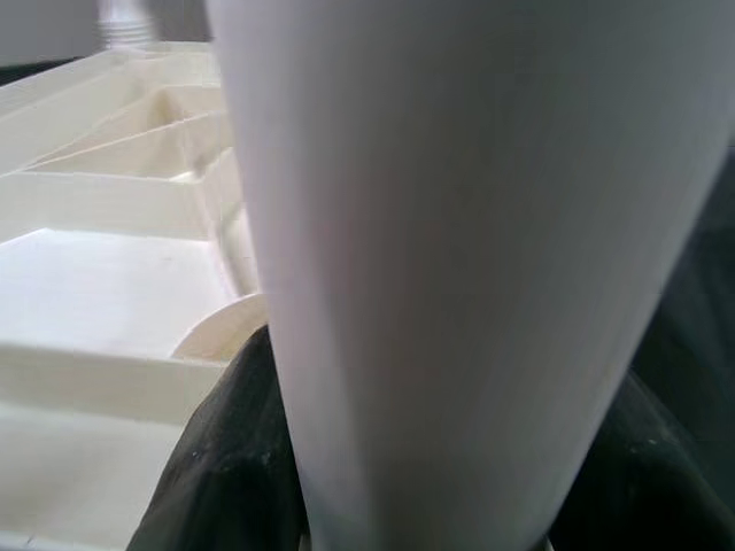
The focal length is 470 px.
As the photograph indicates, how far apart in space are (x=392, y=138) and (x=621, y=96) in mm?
23

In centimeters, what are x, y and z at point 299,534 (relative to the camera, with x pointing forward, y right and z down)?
(6.1, -0.9, 3.5)

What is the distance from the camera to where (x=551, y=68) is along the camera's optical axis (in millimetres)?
43

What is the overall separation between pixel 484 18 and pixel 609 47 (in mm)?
12

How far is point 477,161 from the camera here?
0.155 ft

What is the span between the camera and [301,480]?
0.06 metres

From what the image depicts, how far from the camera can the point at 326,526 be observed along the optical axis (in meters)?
0.06

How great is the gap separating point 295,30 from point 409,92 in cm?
1.3

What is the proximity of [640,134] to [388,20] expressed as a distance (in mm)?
28

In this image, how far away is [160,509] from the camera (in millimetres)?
55

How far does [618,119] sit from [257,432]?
0.175 feet

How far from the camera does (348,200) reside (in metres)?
0.05

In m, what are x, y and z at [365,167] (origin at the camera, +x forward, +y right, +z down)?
(0.049, 0.000, -0.011)

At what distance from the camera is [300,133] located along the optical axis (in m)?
0.05

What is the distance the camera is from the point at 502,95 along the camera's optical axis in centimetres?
4.4

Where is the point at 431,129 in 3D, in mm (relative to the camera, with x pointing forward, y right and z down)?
(46, 6, -14)

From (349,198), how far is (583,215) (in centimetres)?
2.5

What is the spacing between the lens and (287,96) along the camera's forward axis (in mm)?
49
